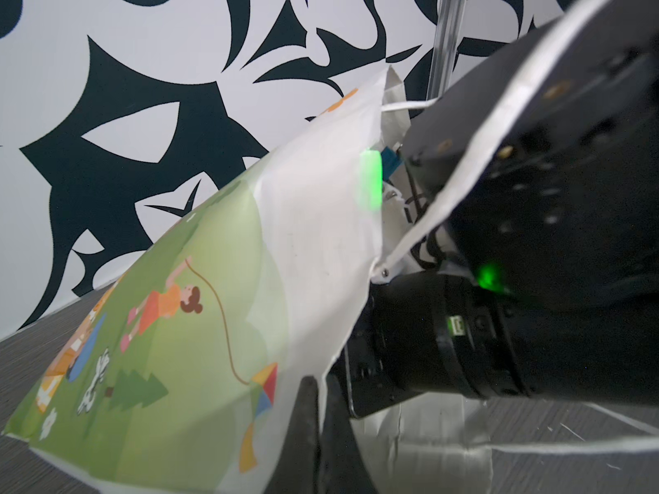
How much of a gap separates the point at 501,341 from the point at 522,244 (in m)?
0.05

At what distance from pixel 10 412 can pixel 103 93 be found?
33.0cm

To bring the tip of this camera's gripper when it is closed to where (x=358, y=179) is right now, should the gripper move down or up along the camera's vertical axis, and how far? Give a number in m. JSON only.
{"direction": "up", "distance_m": 0.072}

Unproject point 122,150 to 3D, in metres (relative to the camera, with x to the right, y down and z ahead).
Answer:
(-0.265, -0.116, 0.338)

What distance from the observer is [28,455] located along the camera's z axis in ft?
0.82

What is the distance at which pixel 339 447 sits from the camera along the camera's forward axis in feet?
0.23

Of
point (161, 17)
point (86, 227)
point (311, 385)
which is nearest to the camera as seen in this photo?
point (311, 385)

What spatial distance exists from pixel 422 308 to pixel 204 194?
40.5 centimetres

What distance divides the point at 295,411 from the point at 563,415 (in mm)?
277

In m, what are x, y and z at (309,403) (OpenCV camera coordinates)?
(-0.006, 0.042, 0.081)

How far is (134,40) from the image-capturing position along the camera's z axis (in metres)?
0.29

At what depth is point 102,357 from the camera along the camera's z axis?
0.454ft

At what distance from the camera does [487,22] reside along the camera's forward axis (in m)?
0.52

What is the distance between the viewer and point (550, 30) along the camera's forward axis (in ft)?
0.20

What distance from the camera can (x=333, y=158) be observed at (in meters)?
0.11

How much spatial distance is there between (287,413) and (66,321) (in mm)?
404

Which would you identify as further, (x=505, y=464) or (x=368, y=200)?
(x=505, y=464)

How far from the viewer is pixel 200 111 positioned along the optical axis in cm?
37.1

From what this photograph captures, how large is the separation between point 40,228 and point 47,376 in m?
0.26

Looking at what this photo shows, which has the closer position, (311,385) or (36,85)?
(311,385)

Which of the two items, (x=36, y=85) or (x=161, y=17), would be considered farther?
(x=161, y=17)

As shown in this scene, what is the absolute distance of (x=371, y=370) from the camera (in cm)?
12.9

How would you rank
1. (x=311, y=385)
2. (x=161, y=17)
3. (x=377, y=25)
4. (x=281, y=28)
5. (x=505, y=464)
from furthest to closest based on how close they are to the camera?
(x=377, y=25) → (x=281, y=28) → (x=161, y=17) → (x=505, y=464) → (x=311, y=385)

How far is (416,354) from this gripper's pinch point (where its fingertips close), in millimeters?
51

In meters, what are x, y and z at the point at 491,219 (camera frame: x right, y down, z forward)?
(0.041, -0.007, 0.073)

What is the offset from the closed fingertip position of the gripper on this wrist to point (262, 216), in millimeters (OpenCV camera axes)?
(-23, -60, 19)

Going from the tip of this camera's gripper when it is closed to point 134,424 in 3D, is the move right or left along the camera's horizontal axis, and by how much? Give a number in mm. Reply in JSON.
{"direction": "left", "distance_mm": 72}
